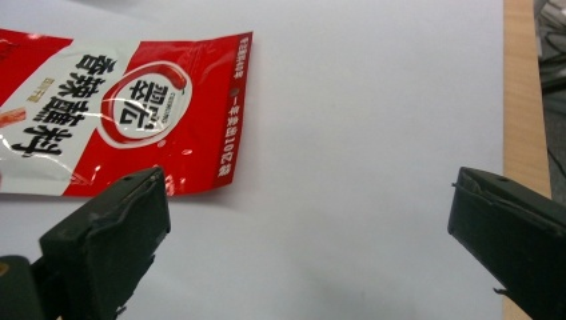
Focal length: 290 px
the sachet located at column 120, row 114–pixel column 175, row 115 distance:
0.039 metres
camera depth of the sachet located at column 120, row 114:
0.204 metres
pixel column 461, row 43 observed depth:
0.256 metres
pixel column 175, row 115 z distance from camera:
0.203 metres
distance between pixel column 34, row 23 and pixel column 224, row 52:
0.208 metres
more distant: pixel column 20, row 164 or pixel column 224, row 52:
pixel column 224, row 52
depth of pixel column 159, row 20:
0.284 metres
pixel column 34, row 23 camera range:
0.285 metres
